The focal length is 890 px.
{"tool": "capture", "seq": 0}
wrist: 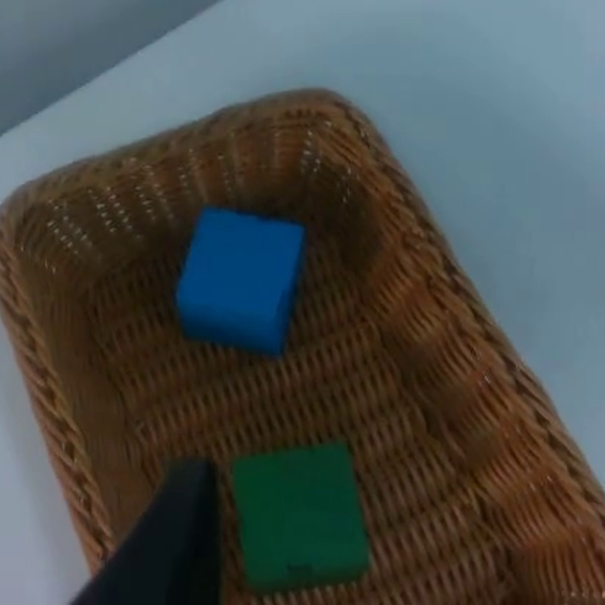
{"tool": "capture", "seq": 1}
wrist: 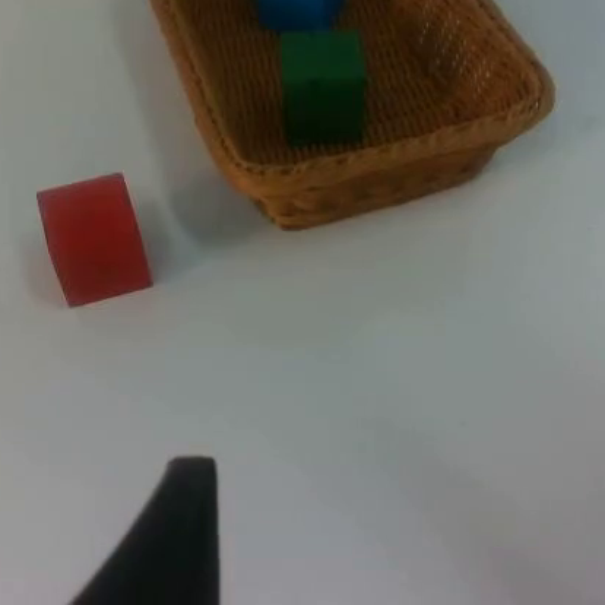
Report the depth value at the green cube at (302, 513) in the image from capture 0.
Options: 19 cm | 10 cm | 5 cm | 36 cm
36 cm
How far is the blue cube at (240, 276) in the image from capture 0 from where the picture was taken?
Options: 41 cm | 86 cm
41 cm
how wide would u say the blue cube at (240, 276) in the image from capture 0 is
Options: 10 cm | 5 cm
5 cm
